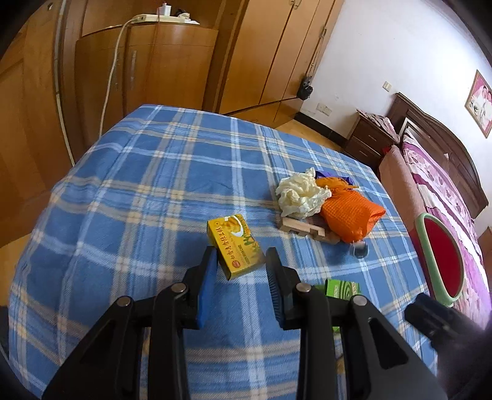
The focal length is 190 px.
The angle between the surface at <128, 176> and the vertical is 90°.
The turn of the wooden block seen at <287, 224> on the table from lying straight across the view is 7°.
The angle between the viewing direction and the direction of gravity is 45°.
